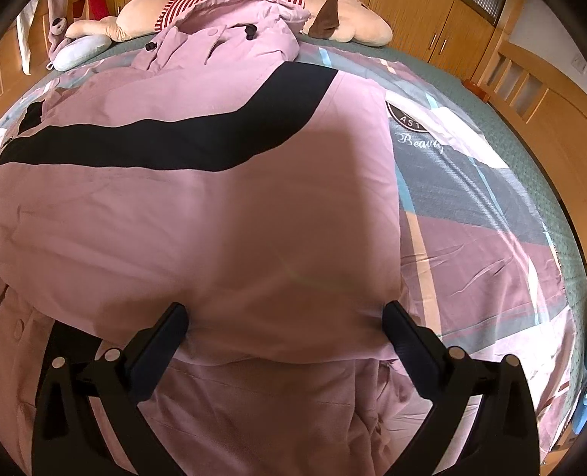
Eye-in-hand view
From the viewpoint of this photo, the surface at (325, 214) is 13 centimeters away.
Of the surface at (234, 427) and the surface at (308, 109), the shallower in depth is the surface at (234, 427).
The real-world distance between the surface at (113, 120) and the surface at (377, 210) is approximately 26 centimeters.
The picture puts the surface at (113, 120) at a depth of 16 centimeters.
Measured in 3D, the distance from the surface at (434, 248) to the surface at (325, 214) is 12 centimeters.
